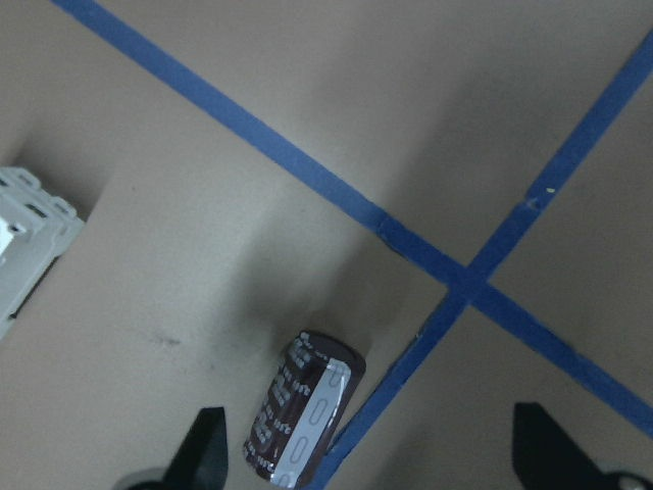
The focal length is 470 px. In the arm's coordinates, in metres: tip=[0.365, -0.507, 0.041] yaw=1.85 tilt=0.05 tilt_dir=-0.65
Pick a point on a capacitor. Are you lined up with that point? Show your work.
Capacitor: at (320, 372)
Going straight down, the gripper lands at: (363, 385)
Offset right in the image ~ -0.016 m
Offset up in the image ~ 0.008 m
Image right, in the arm's axes = (cos(yaw), sin(yaw)) = (cos(1.85), sin(1.85)) = (-0.276, 0.961)
Image up, in the arm's axes = (-sin(yaw), cos(yaw)) = (-0.961, -0.276)
Move = offset right * image right + offset up * image up = -0.016 * (-0.276, 0.961) + 0.008 * (-0.961, -0.276) = (-0.003, -0.018) m
New position = tip + move = (0.365, -0.507) + (-0.003, -0.018) = (0.362, -0.525) m
Distance to move = sqrt((-0.003)**2 + (-0.018)**2) = 0.018 m
Lined up (within 0.02 m)? 0.018 < 0.02, so yes
